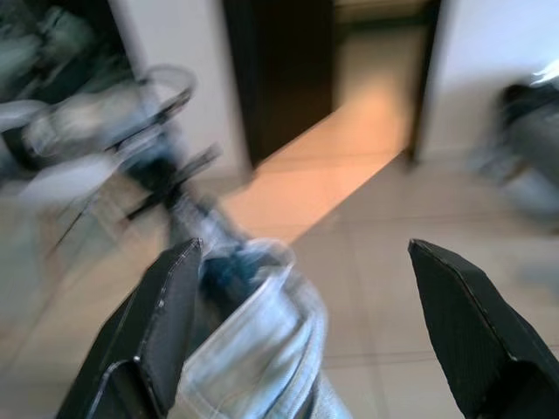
Of the two, point column 434, row 250 and point column 374, row 360, the farther is point column 374, row 360.
As the crow flies, point column 374, row 360 to point column 447, row 283 is 99.2 centimetres.
Going straight from point column 143, row 372 to point column 129, row 303 covers 2.2 centimetres.
Seen from the camera, point column 494, row 322 lies at a depth of 7.1 centimetres.
The distance from the camera to point column 447, row 283 is 8.7 centimetres.
